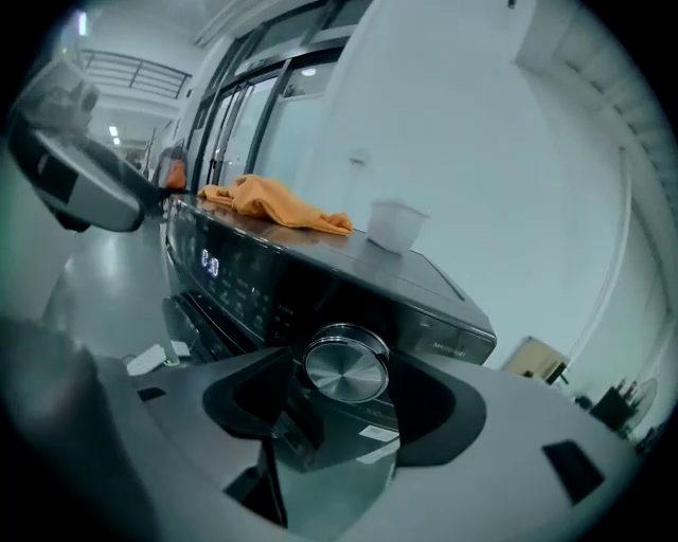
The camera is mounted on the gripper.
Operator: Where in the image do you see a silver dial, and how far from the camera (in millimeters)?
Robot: (344, 366), 101 mm
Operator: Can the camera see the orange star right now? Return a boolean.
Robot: false
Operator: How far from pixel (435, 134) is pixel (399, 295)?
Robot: about 980 mm
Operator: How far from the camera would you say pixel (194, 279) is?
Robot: about 185 mm
